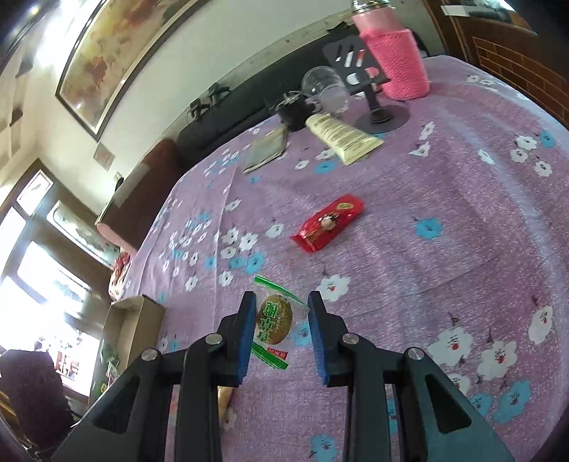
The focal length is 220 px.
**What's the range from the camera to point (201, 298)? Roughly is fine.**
From the lens, point (201, 298) is about 24 centimeters away.

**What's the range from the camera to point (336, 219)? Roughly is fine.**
From the lens, point (336, 219) is about 18 centimeters away.

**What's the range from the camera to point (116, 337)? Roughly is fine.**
From the lens, point (116, 337) is about 32 centimeters away.

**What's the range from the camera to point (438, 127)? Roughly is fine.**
From the lens, point (438, 127) is about 17 centimeters away.

